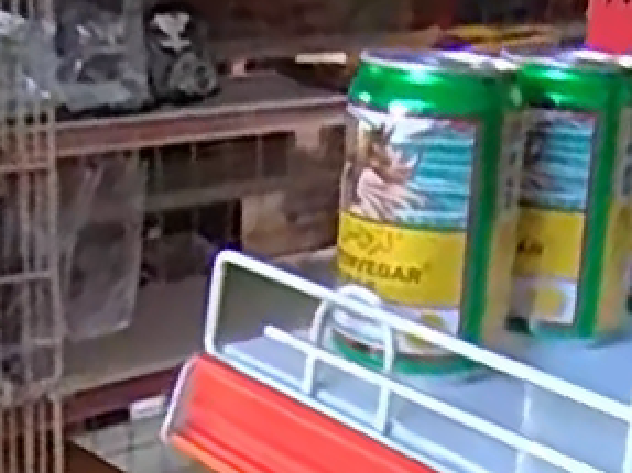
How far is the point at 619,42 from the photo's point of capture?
608 millimetres

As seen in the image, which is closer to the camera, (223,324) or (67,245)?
(223,324)

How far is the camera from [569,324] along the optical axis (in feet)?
1.63

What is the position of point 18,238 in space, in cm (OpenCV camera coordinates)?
(-25.6, 0.2, 112.5)

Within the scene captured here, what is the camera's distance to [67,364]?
3.832 ft

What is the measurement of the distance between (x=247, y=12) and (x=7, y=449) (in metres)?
0.84

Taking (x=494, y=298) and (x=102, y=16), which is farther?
(x=102, y=16)

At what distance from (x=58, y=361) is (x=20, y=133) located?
20.7 cm

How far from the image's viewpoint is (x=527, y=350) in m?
0.51

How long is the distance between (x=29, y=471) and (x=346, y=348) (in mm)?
774

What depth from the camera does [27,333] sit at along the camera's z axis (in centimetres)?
114.3

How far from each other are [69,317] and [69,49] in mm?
242

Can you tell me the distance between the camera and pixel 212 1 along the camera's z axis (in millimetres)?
1727

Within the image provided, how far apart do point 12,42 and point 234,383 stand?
65.5 centimetres

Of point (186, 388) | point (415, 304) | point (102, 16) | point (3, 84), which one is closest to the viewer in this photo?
point (415, 304)

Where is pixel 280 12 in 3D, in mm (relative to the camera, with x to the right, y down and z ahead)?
(-50, -325, 1853)

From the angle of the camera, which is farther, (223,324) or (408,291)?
(223,324)

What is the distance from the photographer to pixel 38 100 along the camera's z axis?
3.599 feet

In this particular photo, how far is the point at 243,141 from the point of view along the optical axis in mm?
1688

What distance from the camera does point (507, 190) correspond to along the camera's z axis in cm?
44.4

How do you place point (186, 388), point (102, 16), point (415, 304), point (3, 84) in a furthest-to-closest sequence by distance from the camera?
point (102, 16) > point (3, 84) > point (186, 388) > point (415, 304)

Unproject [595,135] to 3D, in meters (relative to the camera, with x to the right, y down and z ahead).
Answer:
(0.107, -0.039, 0.478)

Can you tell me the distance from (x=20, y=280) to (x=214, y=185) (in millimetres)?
594
